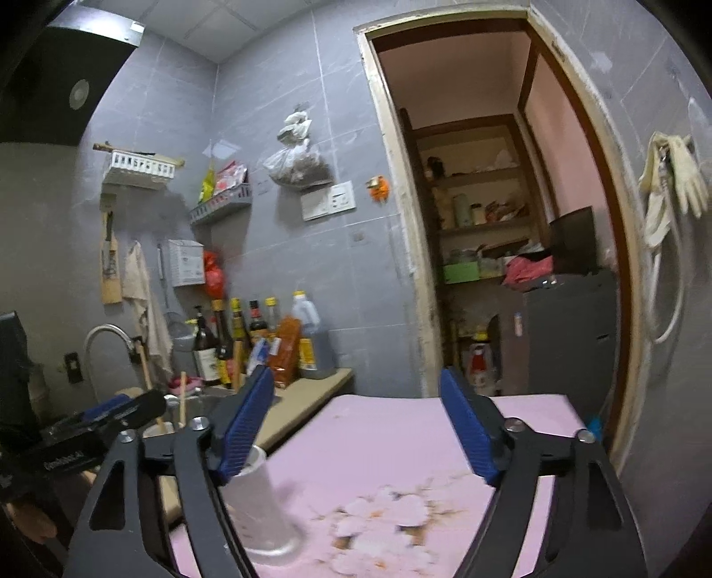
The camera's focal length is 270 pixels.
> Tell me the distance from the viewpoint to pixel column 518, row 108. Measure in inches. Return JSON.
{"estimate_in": 53.9}
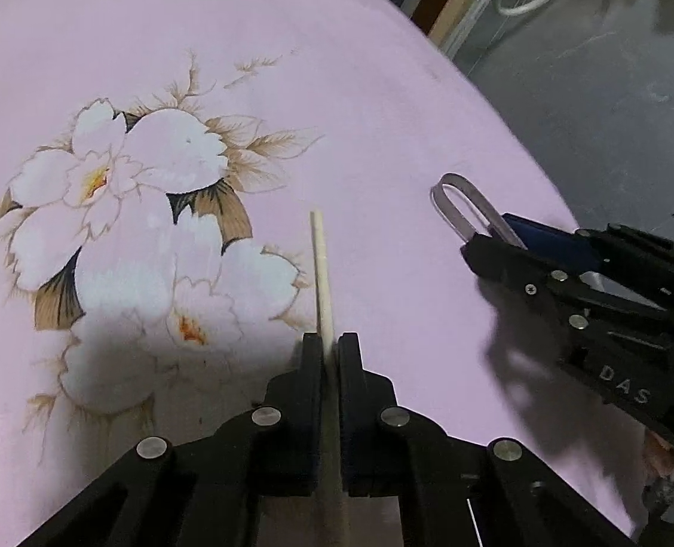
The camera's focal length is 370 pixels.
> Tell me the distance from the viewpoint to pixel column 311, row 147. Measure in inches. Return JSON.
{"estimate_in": 6.7}
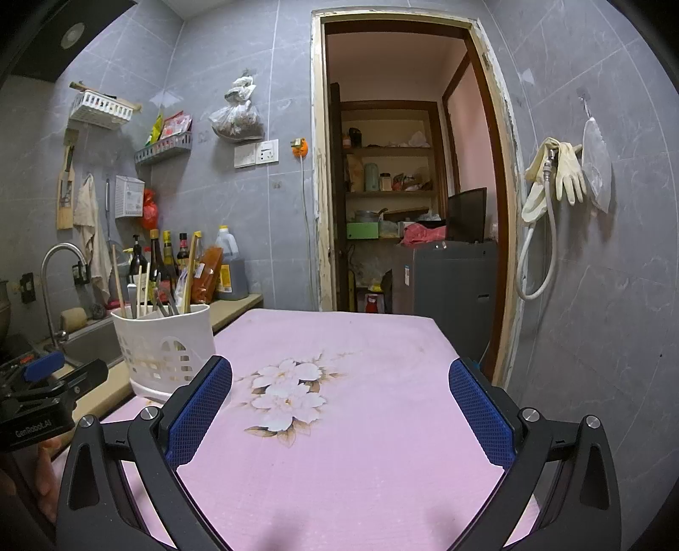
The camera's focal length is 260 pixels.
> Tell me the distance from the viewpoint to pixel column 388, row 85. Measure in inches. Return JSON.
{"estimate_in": 69.1}
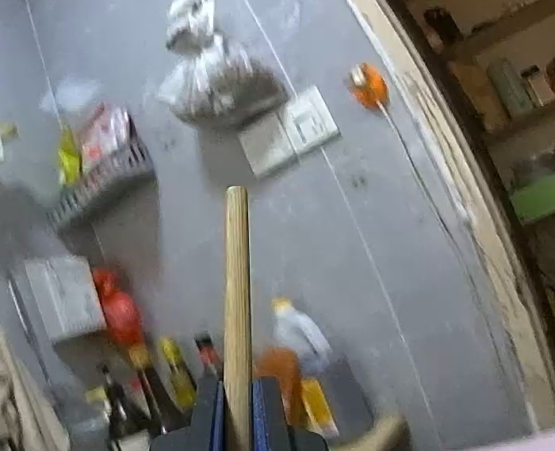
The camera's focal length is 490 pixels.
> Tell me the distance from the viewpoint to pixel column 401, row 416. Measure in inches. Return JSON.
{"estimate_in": 29.4}
